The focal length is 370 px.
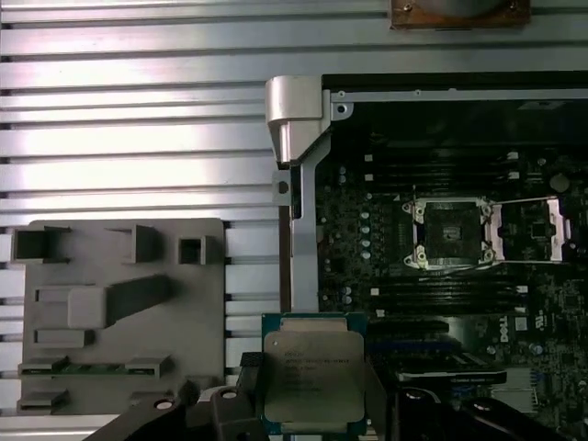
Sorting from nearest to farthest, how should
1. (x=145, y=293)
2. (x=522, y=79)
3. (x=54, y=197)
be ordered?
(x=522, y=79)
(x=145, y=293)
(x=54, y=197)

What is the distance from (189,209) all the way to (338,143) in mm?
178

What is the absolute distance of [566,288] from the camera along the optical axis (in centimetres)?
37.4

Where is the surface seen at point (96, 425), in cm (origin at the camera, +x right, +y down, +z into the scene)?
(-21.1, 21.7, 38.7)

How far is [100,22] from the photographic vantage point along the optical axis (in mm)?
422

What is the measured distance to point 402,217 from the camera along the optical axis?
37.9 cm

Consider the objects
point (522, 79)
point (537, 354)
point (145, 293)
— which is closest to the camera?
point (522, 79)

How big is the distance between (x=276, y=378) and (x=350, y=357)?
1.27 inches

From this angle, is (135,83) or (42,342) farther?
(135,83)

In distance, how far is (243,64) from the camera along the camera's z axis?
41.5 centimetres

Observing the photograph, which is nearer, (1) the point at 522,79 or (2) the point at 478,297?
(1) the point at 522,79

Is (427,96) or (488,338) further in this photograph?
(488,338)

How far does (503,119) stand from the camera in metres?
0.298

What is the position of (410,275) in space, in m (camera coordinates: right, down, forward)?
(0.122, 0.052, 0.375)

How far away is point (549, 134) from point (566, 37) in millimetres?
153

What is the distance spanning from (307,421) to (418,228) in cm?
26.8

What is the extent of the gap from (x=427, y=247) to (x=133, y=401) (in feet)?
1.108

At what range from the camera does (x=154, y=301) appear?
1.200ft

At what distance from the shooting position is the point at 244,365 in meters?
0.138

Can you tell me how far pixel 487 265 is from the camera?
1.227 ft

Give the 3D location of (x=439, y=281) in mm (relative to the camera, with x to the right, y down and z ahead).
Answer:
(152, 59, 374)

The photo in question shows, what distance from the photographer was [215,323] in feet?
1.284

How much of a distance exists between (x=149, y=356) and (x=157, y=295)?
0.243ft
